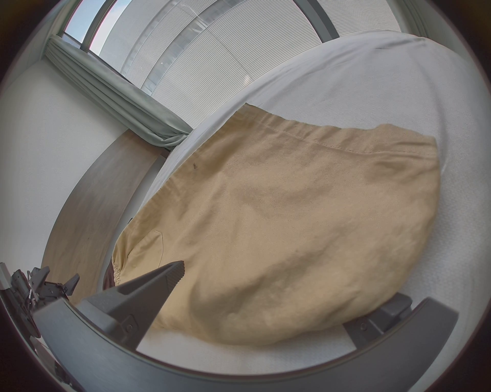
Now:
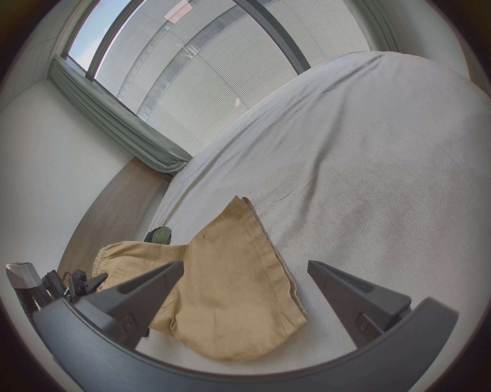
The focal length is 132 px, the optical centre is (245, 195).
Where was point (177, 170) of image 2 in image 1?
[175, 144]
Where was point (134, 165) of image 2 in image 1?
[127, 138]
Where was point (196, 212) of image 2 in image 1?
hidden
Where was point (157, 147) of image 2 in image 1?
[153, 118]
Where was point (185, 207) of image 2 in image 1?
hidden
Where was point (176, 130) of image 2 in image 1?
[175, 98]
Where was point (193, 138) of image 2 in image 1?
[195, 108]
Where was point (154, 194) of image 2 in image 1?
[149, 171]
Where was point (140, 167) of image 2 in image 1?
[134, 140]
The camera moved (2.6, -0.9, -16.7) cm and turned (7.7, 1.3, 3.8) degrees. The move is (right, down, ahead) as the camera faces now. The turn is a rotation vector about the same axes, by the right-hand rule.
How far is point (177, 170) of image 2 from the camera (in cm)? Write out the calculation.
In image 1: (175, 144)
Lens distortion: too large to triangulate
Depth by eye ≈ 123.5 cm
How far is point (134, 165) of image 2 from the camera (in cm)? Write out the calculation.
In image 1: (127, 138)
Lens distortion: too large to triangulate
Depth by eye ≈ 102.9 cm
